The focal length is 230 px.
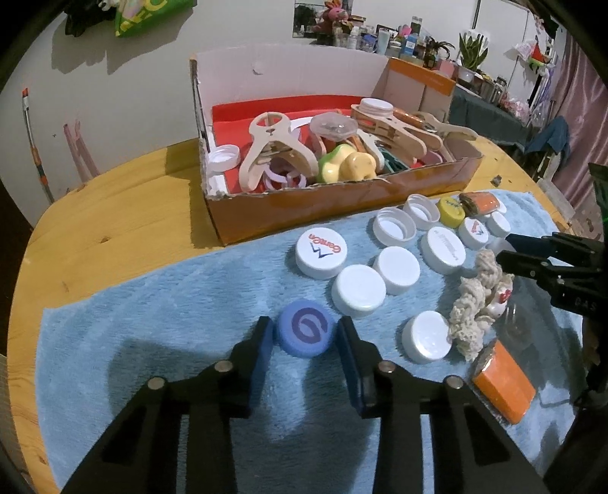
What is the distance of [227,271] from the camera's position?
14.0 centimetres

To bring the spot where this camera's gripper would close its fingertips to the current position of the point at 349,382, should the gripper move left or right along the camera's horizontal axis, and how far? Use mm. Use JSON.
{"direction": "right", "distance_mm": 18}

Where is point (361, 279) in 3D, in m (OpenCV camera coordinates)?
(0.033, 0.009, 0.132)

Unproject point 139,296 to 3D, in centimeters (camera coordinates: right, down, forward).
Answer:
(-10.9, 2.2, 12.5)

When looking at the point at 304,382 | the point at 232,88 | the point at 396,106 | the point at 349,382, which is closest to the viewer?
the point at 349,382

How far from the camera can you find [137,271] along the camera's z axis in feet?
0.464

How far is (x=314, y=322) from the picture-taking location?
11.7 cm

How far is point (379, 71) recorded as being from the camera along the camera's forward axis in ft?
0.809

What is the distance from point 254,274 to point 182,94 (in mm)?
1029

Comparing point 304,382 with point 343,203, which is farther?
point 343,203

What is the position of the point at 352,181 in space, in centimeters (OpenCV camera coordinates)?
(2.9, -5.0, 13.5)

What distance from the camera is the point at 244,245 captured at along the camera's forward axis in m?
0.152

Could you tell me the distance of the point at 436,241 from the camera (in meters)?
0.153

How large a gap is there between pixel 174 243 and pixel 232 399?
133mm

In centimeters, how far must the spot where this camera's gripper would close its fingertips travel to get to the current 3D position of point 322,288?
2.5

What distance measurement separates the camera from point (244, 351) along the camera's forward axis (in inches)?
3.50

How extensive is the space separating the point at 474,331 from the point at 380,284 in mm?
66

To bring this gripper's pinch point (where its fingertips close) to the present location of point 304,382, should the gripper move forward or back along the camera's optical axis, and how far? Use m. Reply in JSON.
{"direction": "back", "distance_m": 0.021}

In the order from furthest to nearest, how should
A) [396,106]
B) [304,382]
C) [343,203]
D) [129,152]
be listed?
[129,152], [396,106], [343,203], [304,382]

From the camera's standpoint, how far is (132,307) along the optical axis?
120 mm

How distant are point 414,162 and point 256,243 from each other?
6.92 inches

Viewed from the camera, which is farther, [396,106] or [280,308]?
[396,106]

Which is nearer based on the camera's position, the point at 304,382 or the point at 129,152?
the point at 304,382

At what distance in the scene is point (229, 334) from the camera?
0.395ft

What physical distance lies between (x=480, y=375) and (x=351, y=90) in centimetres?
36.6

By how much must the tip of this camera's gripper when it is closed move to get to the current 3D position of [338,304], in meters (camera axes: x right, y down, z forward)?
(0.020, -0.011, 0.001)

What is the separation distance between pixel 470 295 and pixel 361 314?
7.0 cm
